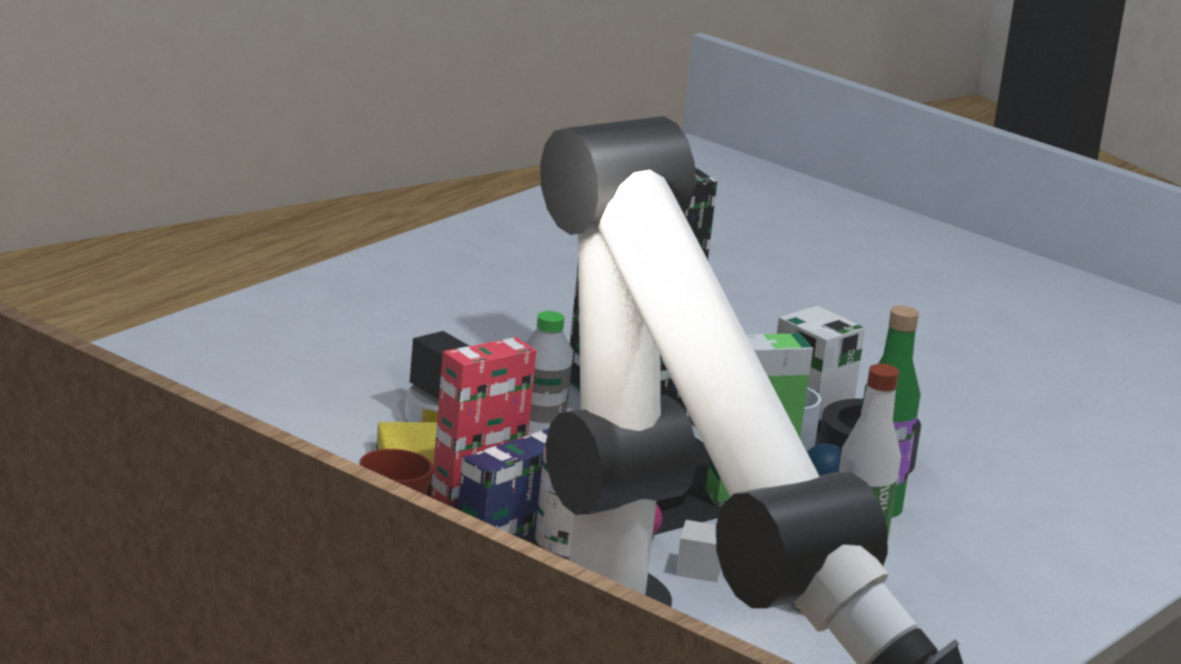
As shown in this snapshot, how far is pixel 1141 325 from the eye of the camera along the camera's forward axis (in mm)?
3774

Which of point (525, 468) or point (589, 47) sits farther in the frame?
point (589, 47)

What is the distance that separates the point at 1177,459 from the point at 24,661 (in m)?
1.32

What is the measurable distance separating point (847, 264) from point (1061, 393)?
42.5 cm

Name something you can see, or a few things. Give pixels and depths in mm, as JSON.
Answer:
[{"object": "box", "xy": [480, 406], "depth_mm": 3045}, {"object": "cube", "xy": [698, 552], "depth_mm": 3009}]

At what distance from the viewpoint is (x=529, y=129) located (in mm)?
6376

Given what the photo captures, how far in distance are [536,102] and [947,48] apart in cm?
121.3

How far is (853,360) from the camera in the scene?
335.1 cm

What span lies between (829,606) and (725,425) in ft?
0.63

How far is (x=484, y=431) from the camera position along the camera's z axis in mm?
3062

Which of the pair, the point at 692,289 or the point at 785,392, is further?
the point at 785,392

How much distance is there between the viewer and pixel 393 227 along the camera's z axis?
601.3 centimetres

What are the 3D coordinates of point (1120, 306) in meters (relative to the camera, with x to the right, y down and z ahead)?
(0.684, -0.033, 3.826)

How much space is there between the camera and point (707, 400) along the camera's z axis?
2.59 meters

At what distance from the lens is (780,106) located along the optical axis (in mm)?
4168

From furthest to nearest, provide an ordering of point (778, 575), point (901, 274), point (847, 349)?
point (901, 274) > point (847, 349) > point (778, 575)

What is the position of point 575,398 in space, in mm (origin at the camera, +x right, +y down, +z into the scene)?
(-17, 77, 3397)

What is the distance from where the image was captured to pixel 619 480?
9.150 feet
